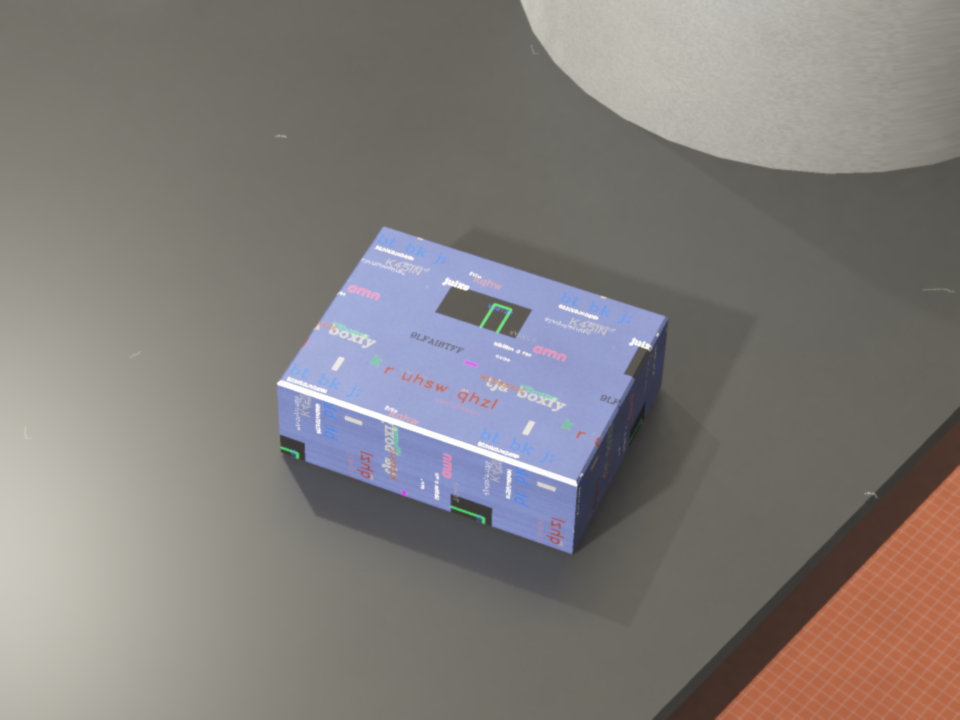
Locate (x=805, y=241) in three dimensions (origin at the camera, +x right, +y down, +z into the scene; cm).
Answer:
(9.7, -3.5, 76.5)

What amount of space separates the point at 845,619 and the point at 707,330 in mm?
982

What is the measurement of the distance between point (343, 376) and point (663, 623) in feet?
0.352

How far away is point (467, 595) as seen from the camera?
0.670 meters

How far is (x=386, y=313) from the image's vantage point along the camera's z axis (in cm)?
69.9

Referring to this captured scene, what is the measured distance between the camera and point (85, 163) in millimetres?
782

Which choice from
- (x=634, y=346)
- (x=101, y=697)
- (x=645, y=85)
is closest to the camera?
(x=101, y=697)

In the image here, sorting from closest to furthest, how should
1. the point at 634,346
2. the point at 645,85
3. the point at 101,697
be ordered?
the point at 101,697 → the point at 634,346 → the point at 645,85

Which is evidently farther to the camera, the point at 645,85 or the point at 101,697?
the point at 645,85

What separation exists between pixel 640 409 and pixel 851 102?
12.7cm

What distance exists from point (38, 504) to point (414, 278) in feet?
0.393

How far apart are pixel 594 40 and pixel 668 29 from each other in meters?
0.034

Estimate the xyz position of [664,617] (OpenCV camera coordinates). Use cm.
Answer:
(4.8, 6.7, 66.6)

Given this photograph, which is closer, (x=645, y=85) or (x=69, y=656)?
(x=69, y=656)

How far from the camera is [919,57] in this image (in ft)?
2.472

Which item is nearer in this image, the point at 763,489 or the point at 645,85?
the point at 763,489

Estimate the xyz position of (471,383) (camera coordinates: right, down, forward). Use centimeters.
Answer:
(-0.2, 0.6, 68.2)

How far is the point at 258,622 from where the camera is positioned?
2.173 feet

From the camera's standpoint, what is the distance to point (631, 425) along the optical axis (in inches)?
27.54

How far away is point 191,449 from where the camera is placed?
0.703 meters

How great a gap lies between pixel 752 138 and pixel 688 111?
2.1cm

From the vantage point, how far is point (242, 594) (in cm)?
66.8

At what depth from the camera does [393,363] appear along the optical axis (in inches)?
27.02
